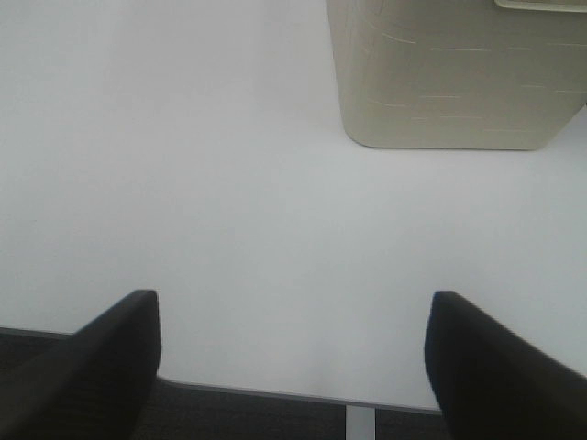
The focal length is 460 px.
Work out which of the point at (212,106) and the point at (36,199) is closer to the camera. point at (36,199)
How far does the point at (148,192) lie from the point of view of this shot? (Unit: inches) 16.6
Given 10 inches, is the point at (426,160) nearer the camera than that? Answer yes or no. no
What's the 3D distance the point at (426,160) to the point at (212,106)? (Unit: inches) 9.0
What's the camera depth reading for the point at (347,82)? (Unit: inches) 16.4
